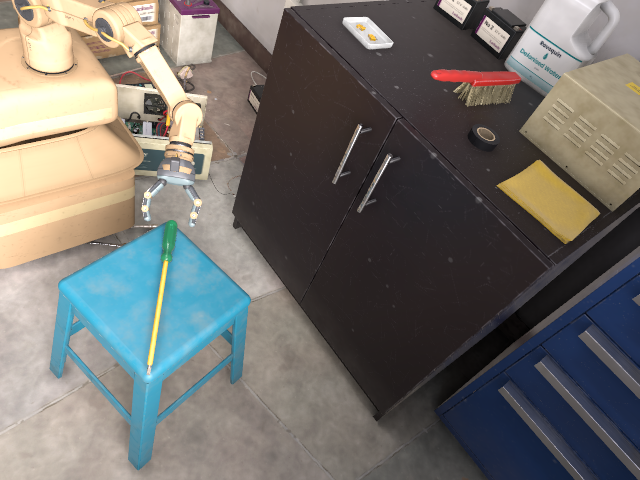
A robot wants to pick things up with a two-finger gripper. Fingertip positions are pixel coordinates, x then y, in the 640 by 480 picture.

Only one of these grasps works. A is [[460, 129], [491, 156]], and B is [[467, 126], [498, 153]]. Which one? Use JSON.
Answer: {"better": "B", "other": "slips"}

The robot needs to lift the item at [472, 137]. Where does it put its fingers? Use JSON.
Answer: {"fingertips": [[464, 129], [499, 151]]}

